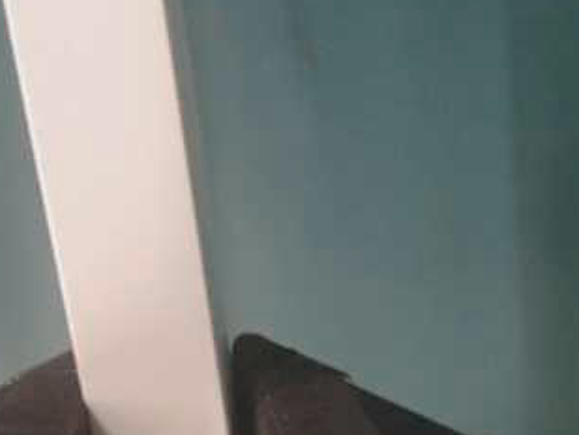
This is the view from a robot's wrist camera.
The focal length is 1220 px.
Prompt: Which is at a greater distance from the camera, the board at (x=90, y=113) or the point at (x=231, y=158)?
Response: the point at (x=231, y=158)

